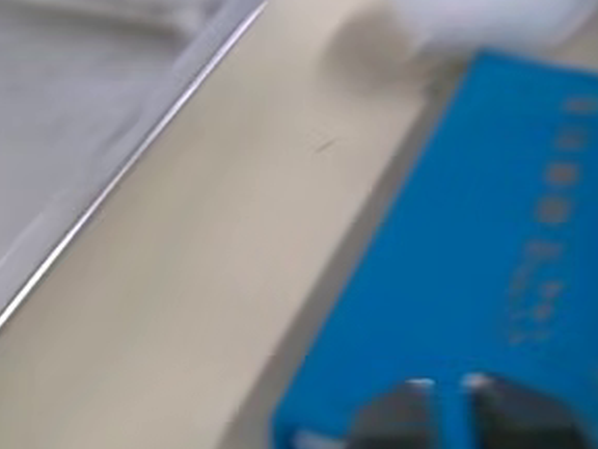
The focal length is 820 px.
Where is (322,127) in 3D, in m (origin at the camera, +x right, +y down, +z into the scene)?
(0.009, -0.032, 0.285)

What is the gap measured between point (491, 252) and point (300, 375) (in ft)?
0.210

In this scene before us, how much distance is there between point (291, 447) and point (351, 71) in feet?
0.579

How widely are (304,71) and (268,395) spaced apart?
15.1 cm

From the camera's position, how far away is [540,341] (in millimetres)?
186

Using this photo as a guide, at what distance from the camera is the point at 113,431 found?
0.191 m

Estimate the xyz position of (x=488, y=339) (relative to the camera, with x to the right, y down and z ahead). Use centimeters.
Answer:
(4.4, 2.7, 18.6)

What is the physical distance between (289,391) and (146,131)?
102 mm

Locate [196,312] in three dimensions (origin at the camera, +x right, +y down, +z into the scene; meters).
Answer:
(-0.027, 0.024, 0.219)

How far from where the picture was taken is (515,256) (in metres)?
0.208

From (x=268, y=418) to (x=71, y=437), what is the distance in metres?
0.046

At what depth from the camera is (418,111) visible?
0.295 meters

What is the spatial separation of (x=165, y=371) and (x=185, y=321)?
0.017 m

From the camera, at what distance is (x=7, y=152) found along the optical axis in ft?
0.928

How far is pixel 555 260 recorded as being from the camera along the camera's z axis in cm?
20.7

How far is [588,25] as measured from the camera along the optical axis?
1.154 feet

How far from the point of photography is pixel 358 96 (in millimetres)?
300

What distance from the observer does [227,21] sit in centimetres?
30.0
